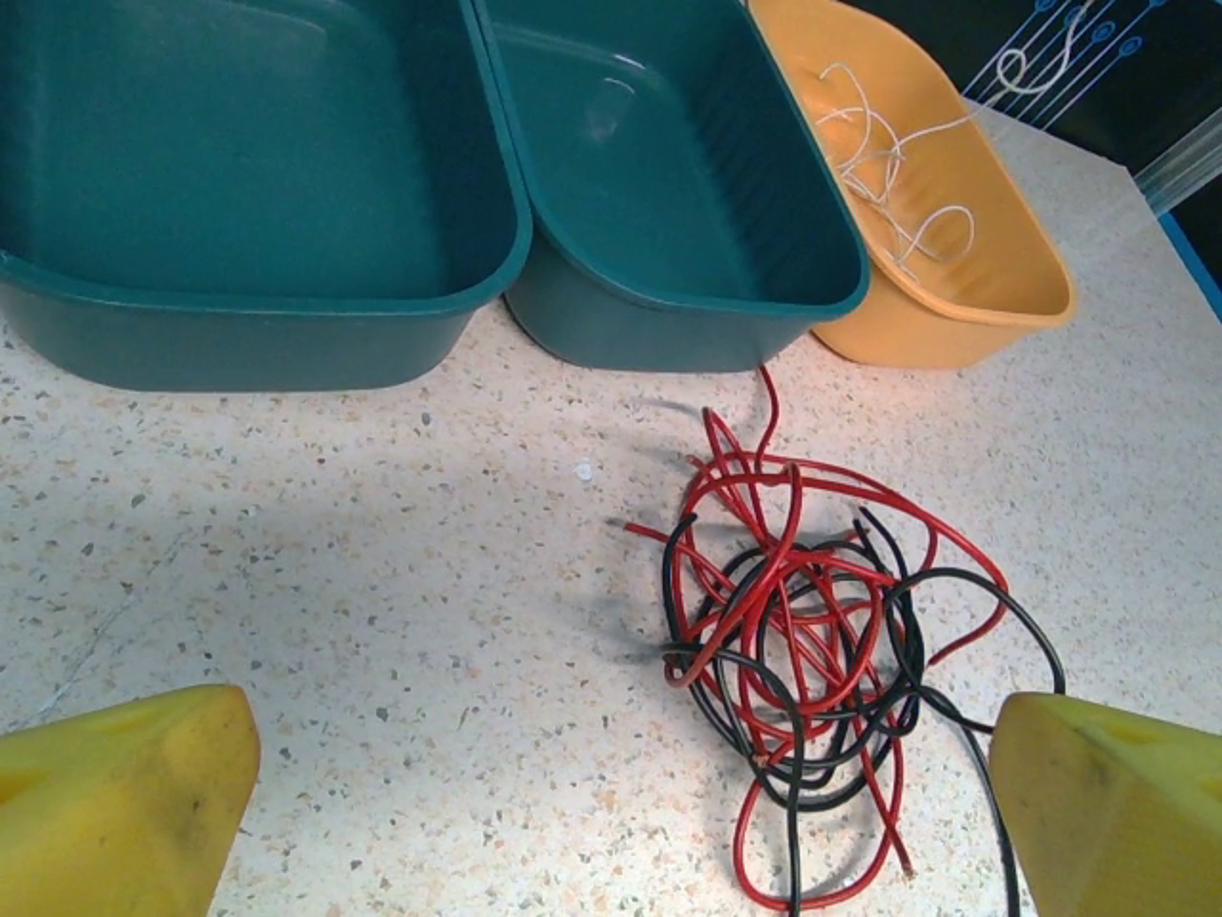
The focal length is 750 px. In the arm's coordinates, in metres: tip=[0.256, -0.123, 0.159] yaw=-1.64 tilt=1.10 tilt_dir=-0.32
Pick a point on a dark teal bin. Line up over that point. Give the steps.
Dark teal bin: pixel (264, 195)
Where the gripper would land: (388, 833)
Gap right in the image: about -0.086 m
Gap up in the image: about 0.215 m
Image right, in the arm's axes = (cos(yaw), sin(yaw)) = (cos(-1.64), sin(-1.64)) = (-0.069, -0.998)
Image up, in the arm's axes = (-sin(yaw), cos(yaw)) = (0.998, -0.069)
Move = gap right * image right + gap up * image up = -0.086 * (-0.069, -0.998) + 0.215 * (0.998, -0.069) = (0.221, 0.071) m
New position = tip + move = (0.256, -0.123) + (0.221, 0.071) = (0.477, -0.052) m
Distance to move = sqrt(0.221^2 + 0.071^2) = 0.232 m
Lined up to begin with (within 0.02 m)? 0.232 >= 0.02, so no
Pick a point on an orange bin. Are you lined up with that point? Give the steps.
Orange bin: pixel (944, 316)
Where the gripper would land: (388, 833)
Gap right in the image: about 0.205 m
Gap up in the image: about 0.222 m
Image right, in the arm's axes = (cos(yaw), sin(yaw)) = (cos(-1.64), sin(-1.64)) = (-0.069, -0.998)
Image up, in the arm's axes = (-sin(yaw), cos(yaw)) = (0.998, -0.069)
Move = gap right * image right + gap up * image up = 0.205 * (-0.069, -0.998) + 0.222 * (0.998, -0.069) = (0.207, -0.220) m
New position = tip + move = (0.256, -0.123) + (0.207, -0.220) = (0.463, -0.343) m
Distance to move = sqrt(0.207^2 + (-0.220)^2) = 0.302 m
Lined up (within 0.02 m)? 0.302 >= 0.02, so no
